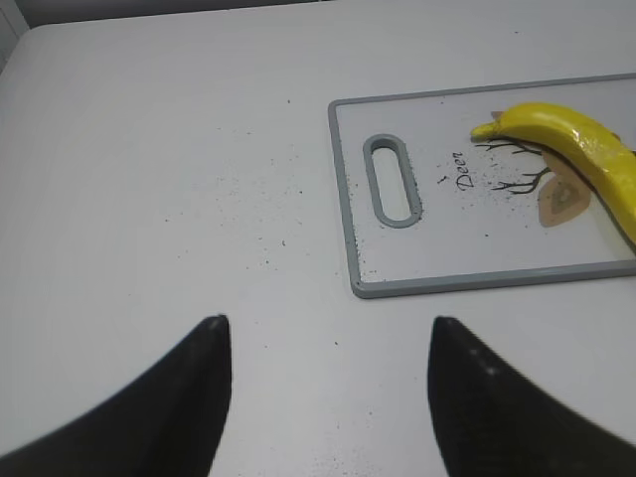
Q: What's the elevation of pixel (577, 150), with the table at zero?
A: 0.029 m
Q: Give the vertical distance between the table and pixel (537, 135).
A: 0.022 m
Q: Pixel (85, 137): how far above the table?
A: 0.000 m
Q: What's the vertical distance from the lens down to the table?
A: 0.329 m
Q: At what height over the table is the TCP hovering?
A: 0.214 m
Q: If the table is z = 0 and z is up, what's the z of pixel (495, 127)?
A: 0.020 m
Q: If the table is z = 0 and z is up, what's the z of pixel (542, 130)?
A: 0.029 m
